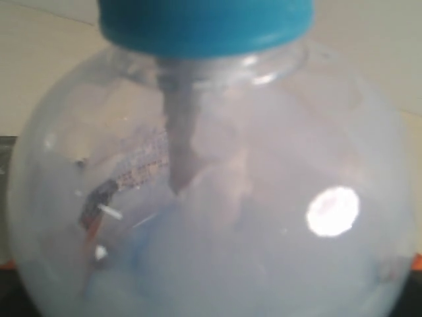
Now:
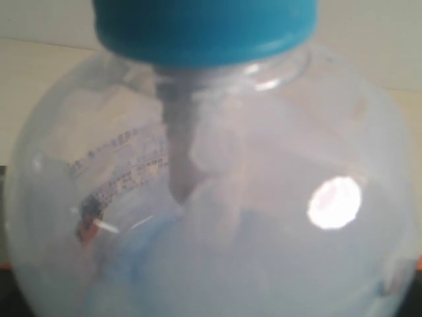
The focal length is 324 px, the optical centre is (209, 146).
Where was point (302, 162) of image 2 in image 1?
[316, 177]
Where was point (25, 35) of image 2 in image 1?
[54, 14]
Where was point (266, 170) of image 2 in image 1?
[279, 180]
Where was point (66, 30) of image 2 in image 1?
[96, 16]
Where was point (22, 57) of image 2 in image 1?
[49, 36]
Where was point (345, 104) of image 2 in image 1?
[363, 125]
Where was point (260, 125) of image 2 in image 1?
[277, 134]
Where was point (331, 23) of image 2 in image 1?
[359, 43]
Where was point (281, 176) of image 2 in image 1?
[293, 188]
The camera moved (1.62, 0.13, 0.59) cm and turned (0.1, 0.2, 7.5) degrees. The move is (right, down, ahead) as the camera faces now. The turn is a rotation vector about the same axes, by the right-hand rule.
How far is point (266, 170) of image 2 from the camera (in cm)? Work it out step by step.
In image 1: (279, 180)
Lens distortion: small
Without the rotation = (279, 180) rotated by (-0.1, -0.2, -7.5) degrees = (282, 171)
Shift in x = 282 - 266 = 16 px
Pixels from centre = 282 - 209 = 73 px
Depth = (focal length × move right - pixels from centre × move ahead) / shift = (324 × 1.62 - 73 × 0.59) / 16 = (524.88 - 43.07) / 16 = 481.81 / 16 = 30.1 cm
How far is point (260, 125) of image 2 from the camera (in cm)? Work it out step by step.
In image 1: (277, 134)
Lens distortion: small
Without the rotation = (277, 134) rotated by (-0.1, -0.2, -7.5) degrees = (274, 126)
Shift in x = 274 - 260 = 14 px
Pixels from centre = 274 - 209 = 65 px
Depth = (focal length × move right - pixels from centre × move ahead) / shift = (324 × 1.62 - 65 × 0.59) / 14 = (524.88 - 38.35) / 14 = 486.53 / 14 = 34.8 cm
